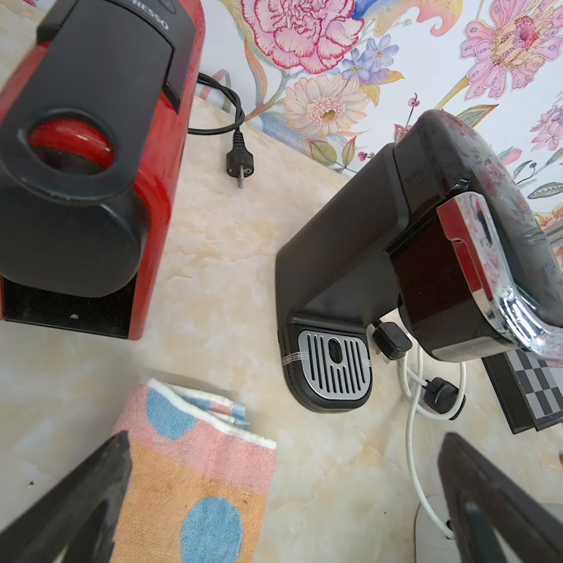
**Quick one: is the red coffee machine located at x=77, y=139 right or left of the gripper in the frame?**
left

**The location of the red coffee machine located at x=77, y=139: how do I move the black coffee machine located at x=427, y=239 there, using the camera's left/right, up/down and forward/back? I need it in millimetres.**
left: 181 mm, up: 22 mm, back: 119 mm

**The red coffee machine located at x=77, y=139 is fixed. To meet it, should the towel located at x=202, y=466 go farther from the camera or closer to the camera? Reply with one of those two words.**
closer

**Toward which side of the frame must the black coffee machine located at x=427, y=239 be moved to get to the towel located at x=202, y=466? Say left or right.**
left

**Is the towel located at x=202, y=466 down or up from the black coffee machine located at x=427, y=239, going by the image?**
down

